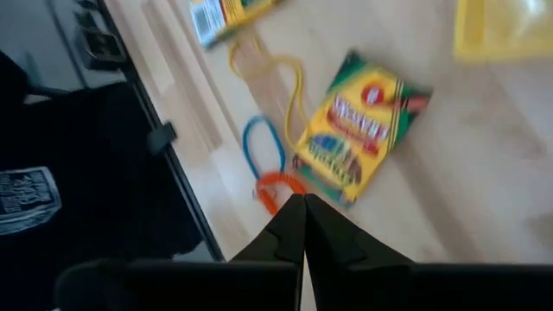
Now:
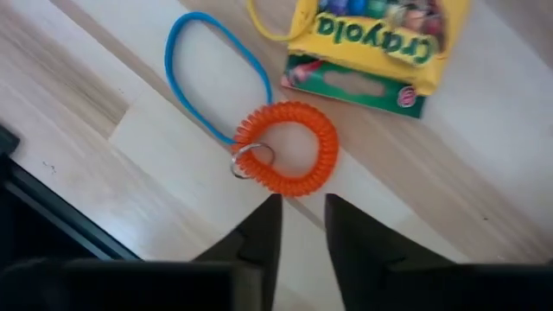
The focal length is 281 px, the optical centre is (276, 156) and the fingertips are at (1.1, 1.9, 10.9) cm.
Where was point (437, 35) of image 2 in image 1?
[355, 176]
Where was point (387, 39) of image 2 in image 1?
[334, 168]
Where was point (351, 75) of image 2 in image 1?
[320, 175]
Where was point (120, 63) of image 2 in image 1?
[226, 122]
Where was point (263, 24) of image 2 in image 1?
[289, 134]
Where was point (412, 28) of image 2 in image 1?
[345, 168]
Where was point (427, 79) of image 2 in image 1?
[349, 193]
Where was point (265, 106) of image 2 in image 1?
[277, 172]
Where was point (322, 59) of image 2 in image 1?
[308, 163]
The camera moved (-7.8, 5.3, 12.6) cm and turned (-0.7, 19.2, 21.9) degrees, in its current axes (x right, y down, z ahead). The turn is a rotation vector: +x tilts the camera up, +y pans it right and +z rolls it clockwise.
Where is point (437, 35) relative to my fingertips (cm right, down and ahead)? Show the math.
Match in image 1: (355, 176)
Lens distortion: small
Corrected for the turn = (355, 176) rotated by (0.7, -19.2, -21.9) degrees = (262, 160)
Parallax in x = 262 - 437 = -175 px
Pixels from centre = 262 - 276 = -14 px
Depth = (focal length * move right - pixels from centre * move ahead) / parallax = (281 * (-7.8) - (-14) * 12.6) / (-175) = (-2191.8 - (-176.4)) / (-175) = -2015.4 / (-175) = 11.5 cm
Right of the camera = (x - centre x) * depth / focal length = (437 - 276) * 11.5 / 281 = 6.6 cm
Down from the camera = (y - centre y) * depth / focal length = (35 - 156) * 11.5 / 281 = -5.0 cm
From the fingertips = (right, down, depth) - fingertips = (6.6, -5.0, 11.5) - (1.1, 1.9, 10.9) = (5.5, -6.9, 0.6) cm
Would closing now pinch that exact spot? no
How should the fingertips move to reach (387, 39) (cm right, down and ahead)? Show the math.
Match in image 1: (334, 168)
Lens distortion: small
Corrected for the turn = (334, 168) rotated by (0.7, -19.2, -21.9) degrees = (241, 160)
Parallax in x = 241 - 387 = -146 px
Pixels from centre = 241 - 276 = -35 px
Depth = (focal length * move right - pixels from centre * move ahead) / parallax = (281 * (-7.8) - (-35) * 12.6) / (-146) = (-2191.8 - (-441)) / (-146) = -1750.8 / (-146) = 12.0 cm
Right of the camera = (x - centre x) * depth / focal length = (387 - 276) * 12.0 / 281 = 4.7 cm
Down from the camera = (y - centre y) * depth / focal length = (39 - 156) * 12.0 / 281 = -5.0 cm
From the fingertips = (right, down, depth) - fingertips = (4.7, -5.0, 12.0) - (1.1, 1.9, 10.9) = (3.6, -6.9, 1.1) cm
Would closing now pinch that exact spot? no
